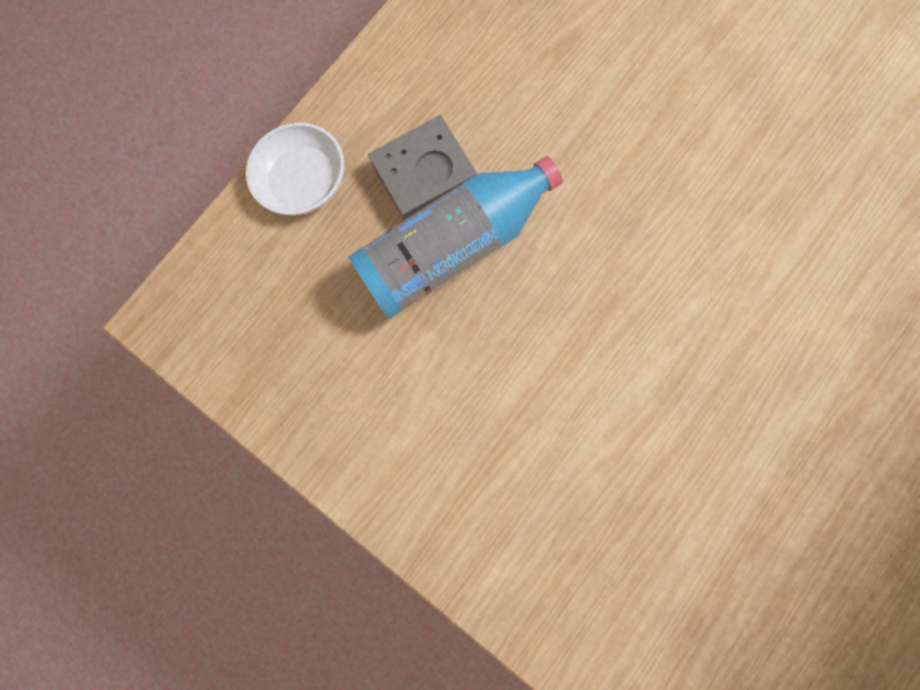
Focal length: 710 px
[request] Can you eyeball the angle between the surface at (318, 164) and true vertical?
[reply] 90 deg
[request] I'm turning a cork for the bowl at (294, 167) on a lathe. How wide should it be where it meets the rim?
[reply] 3.6 inches
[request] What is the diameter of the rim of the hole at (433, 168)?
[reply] 1.5 inches
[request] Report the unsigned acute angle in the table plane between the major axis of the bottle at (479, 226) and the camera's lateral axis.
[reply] 33 deg
